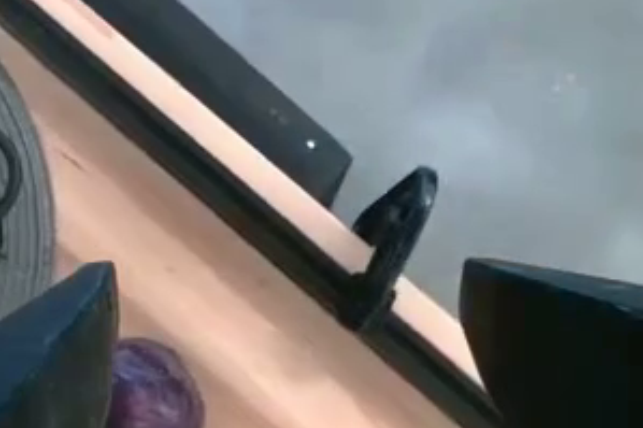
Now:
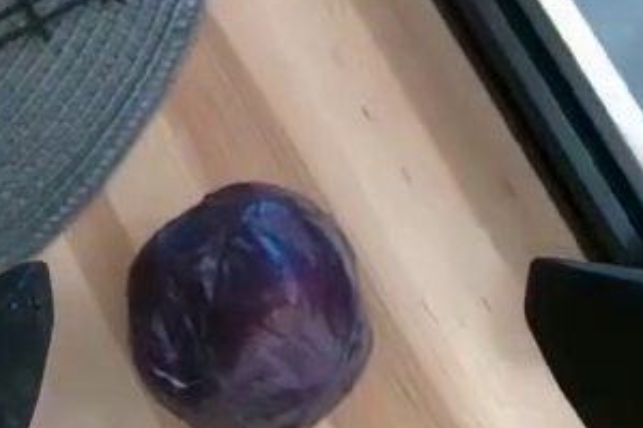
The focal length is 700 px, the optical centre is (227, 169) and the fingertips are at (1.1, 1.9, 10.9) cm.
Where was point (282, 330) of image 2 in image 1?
[142, 416]
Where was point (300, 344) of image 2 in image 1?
[155, 419]
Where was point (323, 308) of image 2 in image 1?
[161, 396]
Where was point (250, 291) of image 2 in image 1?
[121, 402]
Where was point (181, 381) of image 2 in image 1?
out of view
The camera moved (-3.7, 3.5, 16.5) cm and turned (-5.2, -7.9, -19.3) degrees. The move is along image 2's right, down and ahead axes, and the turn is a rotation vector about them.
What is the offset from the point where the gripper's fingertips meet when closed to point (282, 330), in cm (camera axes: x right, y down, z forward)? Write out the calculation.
Same point in image 1: (142, 416)
Lens distortion: small
Without the rotation = (142, 416) rotated by (5.2, 7.9, 19.3) degrees = (175, 321)
Disparity in x = 175 − 282 = -107 px
Pixels from centre = 175 − 227 = -52 px
Depth = (focal length × move right − pixels from centre × move ahead) ÷ disparity = (700 × (-3.7) − (-52) × 16.5) ÷ (-107) = (-2590 − (-858)) ÷ (-107) = -1732 ÷ (-107) = 16.2 cm
Right of the camera = (x − centre x) × depth ÷ focal length = (282 − 227) × 16.2 ÷ 700 = 1.3 cm
Down from the camera = (y − centre y) × depth ÷ focal length = (330 − 169) × 16.2 ÷ 700 = 3.7 cm
From the fingertips = (right, down, depth) − fingertips = (1.3, 3.7, 16.2) − (1.1, 1.9, 10.9) = (0.2, 1.8, 5.3) cm
Is that point where the fingertips would close? no
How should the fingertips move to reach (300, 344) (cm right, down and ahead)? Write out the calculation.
Same point in image 1: (155, 419)
Lens distortion: small
Without the rotation = (155, 419) rotated by (5.2, 7.9, 19.3) degrees = (185, 328)
Disparity in x = 185 − 300 = -115 px
Pixels from centre = 185 − 227 = -42 px
Depth = (focal length × move right − pixels from centre × move ahead) ÷ disparity = (700 × (-3.7) − (-42) × 16.5) ÷ (-115) = (-2590 − (-693)) ÷ (-115) = -1897 ÷ (-115) = 16.5 cm
Right of the camera = (x − centre x) × depth ÷ focal length = (300 − 227) × 16.5 ÷ 700 = 1.7 cm
Down from the camera = (y − centre y) × depth ÷ focal length = (344 − 169) × 16.5 ÷ 700 = 4.1 cm
From the fingertips = (right, down, depth) − fingertips = (1.7, 4.1, 16.5) − (1.1, 1.9, 10.9) = (0.6, 2.2, 5.6) cm
Is that point where the fingertips would close? no
